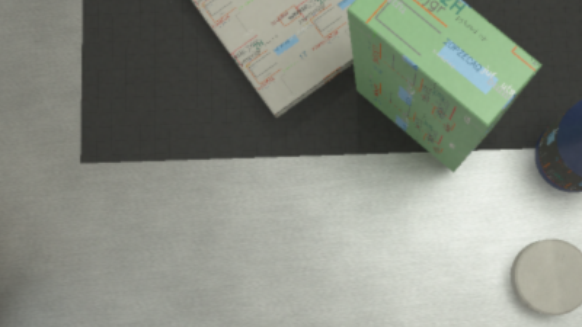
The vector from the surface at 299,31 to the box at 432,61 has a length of 20.1 cm.
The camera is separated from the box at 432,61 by 39.8 cm.
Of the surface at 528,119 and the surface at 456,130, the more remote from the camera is the surface at 528,119.
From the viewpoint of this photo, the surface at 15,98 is 61.4 cm away.
